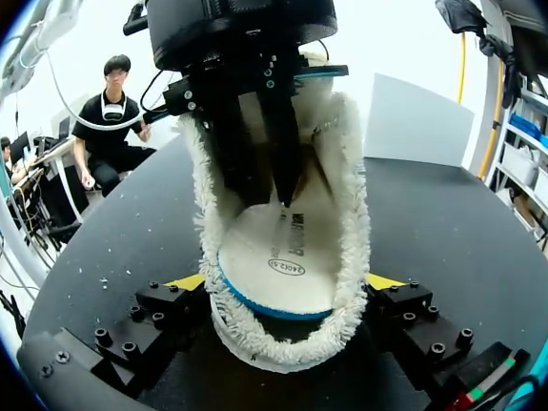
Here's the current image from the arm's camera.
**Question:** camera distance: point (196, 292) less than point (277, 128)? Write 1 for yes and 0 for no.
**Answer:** 1

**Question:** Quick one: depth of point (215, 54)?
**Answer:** 8.0 centimeters

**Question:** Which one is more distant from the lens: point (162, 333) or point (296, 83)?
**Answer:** point (296, 83)

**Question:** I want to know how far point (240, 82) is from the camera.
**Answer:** 9.9 centimeters

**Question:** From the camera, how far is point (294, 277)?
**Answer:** 8.1 centimeters

